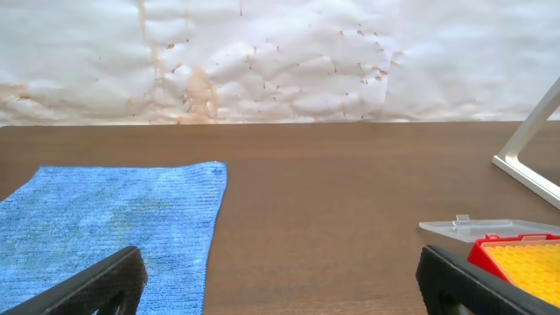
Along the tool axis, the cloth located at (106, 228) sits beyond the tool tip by 17.8 centimetres.
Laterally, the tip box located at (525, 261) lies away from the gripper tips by 21.6 centimetres right.
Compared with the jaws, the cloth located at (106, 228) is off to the left.
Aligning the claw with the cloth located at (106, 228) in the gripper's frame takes 21.1 centimetres left and 15.0 centimetres down.
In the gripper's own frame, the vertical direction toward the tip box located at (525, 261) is down.
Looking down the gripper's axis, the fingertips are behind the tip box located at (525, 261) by 12.7 centimetres.
